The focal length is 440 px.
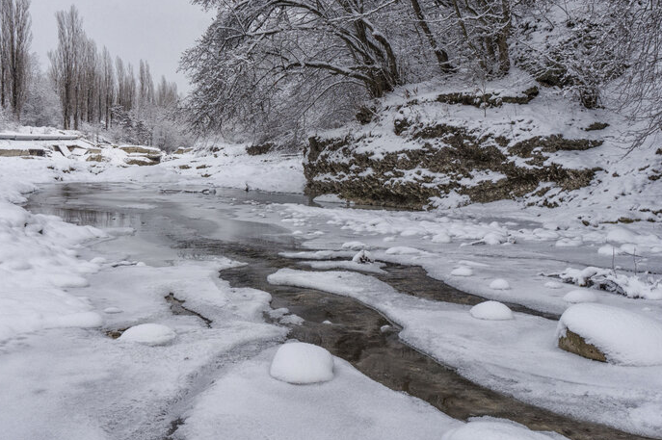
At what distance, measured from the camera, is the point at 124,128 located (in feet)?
140

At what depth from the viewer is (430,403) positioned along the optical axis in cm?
172

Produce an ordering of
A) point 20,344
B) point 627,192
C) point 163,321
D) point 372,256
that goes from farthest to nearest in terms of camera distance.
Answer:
1. point 627,192
2. point 372,256
3. point 163,321
4. point 20,344

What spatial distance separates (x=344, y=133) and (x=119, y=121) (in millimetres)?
40498

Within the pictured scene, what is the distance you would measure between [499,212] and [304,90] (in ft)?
19.3

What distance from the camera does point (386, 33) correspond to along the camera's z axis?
32.8 feet

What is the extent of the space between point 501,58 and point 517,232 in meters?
4.48

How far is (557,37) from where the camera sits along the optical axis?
26.8 ft

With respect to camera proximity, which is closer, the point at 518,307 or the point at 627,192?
the point at 518,307

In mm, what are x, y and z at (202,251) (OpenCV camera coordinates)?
(-1397, 341, 4699)

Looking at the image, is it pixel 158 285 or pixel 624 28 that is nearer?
pixel 158 285

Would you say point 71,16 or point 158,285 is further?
point 71,16

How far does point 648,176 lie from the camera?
639 cm

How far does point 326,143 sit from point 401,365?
9.12m

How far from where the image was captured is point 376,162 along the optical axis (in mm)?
9299

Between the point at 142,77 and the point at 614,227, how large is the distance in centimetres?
5497

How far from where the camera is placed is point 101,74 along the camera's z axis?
140ft

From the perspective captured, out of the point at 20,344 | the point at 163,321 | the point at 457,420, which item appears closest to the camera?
the point at 457,420

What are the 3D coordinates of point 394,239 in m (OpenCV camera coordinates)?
(0.76, 0.23, 5.44)

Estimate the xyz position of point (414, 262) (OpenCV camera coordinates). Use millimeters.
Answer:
(768, 388, 4182)

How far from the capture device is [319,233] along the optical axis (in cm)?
589

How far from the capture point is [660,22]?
4.65 m

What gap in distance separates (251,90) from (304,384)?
842 centimetres
